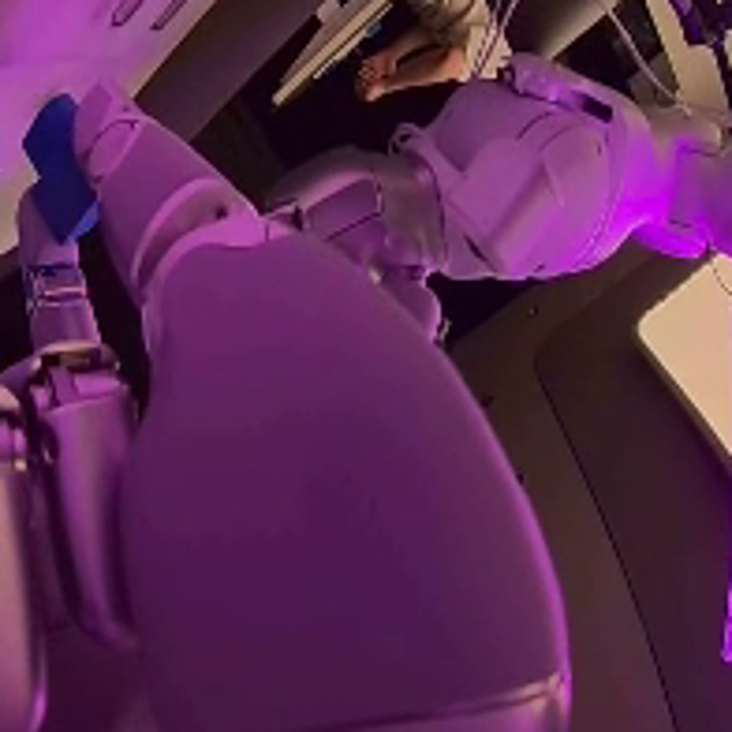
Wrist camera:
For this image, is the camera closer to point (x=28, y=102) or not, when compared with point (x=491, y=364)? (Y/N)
Y.
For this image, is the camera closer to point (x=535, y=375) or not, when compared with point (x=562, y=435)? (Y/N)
N.
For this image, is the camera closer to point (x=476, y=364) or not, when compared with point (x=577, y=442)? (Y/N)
N.
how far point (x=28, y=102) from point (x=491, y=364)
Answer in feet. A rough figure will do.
10
